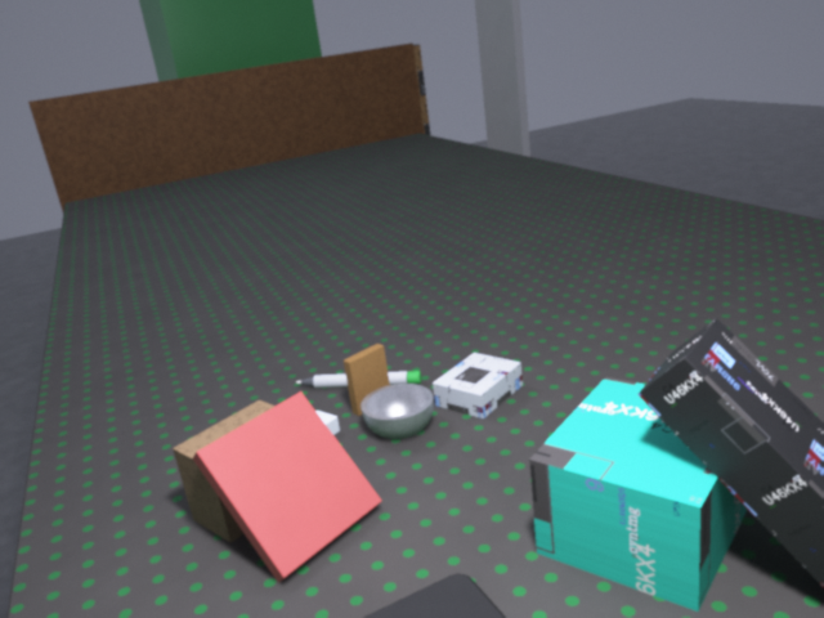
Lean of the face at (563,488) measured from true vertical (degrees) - 0°
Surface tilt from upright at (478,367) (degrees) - 90°
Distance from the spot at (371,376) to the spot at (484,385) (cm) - 9.9 centimetres
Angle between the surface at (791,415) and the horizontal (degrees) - 43°
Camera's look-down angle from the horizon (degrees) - 22°
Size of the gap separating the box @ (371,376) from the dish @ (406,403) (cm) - 1.4 centimetres
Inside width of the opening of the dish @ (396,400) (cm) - 5.1 centimetres
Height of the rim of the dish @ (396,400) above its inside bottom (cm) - 2.3 centimetres
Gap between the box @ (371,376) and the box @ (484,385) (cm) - 4.5 centimetres
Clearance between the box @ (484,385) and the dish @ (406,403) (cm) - 1.2 centimetres
